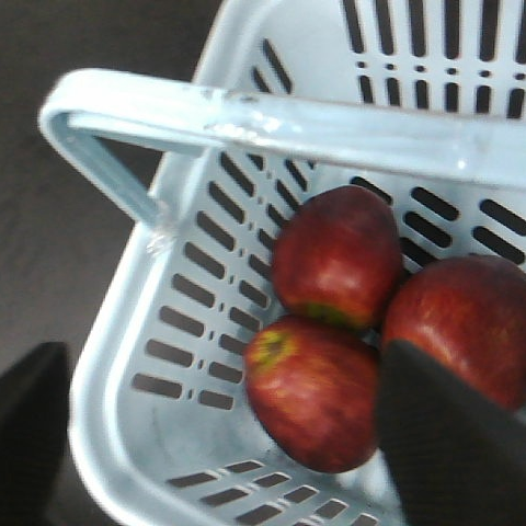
left or right the basket: Right
end effector to the basket axial: 0.4 in
